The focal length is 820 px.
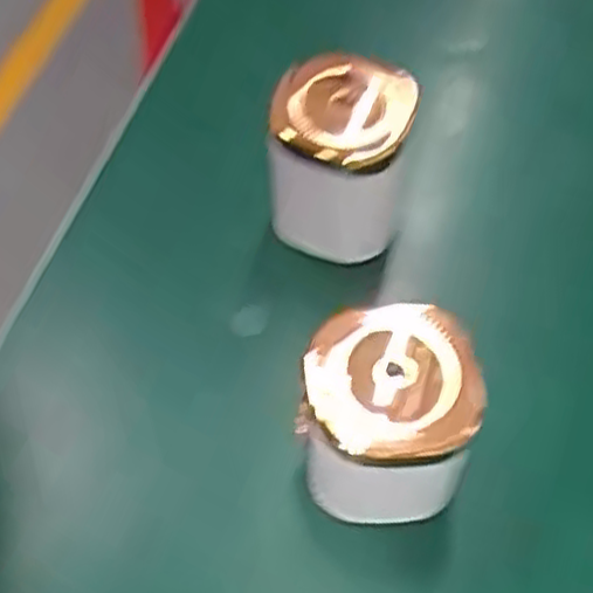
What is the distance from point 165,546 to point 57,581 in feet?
0.208

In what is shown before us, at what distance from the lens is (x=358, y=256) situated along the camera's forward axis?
1.212ft

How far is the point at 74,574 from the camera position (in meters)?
0.427

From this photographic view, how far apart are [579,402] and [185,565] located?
208mm

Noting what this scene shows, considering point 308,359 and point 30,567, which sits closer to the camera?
point 308,359

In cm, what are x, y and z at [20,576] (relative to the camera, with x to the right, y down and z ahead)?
(-14.2, 14.4, 43.3)

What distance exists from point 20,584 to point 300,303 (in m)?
0.211

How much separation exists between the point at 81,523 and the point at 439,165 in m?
0.252

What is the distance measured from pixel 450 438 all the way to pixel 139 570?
229 millimetres

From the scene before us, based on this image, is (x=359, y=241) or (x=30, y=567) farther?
(x=30, y=567)

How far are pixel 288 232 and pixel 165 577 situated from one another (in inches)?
7.28

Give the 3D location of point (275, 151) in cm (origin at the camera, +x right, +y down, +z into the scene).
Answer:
(-0.9, -5.9, 33.4)

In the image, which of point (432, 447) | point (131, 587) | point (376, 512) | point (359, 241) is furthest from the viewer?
point (131, 587)

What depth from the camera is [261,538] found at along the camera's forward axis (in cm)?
39.7

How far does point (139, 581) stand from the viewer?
42.0 cm

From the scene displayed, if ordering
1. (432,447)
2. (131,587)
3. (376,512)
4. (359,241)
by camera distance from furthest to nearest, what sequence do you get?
1. (131,587)
2. (359,241)
3. (376,512)
4. (432,447)

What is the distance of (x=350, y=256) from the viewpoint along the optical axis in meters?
0.371

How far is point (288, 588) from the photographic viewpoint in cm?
39.9

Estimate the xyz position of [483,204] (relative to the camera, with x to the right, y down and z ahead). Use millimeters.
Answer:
(90, -44, 389)

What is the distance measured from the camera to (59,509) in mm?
423

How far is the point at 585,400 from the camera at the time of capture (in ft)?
1.228

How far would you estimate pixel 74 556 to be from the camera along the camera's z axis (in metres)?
0.425
